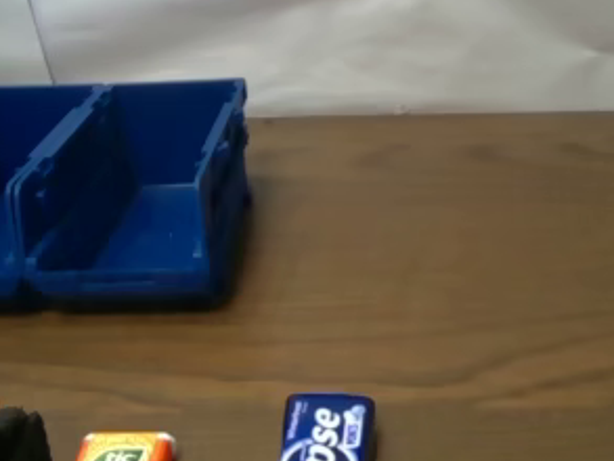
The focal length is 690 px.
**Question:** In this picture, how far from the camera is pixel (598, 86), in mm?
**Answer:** 569

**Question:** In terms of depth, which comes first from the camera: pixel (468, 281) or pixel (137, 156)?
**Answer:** pixel (468, 281)

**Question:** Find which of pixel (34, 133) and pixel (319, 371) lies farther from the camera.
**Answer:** pixel (34, 133)

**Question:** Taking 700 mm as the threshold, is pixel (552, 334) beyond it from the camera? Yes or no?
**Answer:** No

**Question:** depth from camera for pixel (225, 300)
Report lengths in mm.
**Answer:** 404

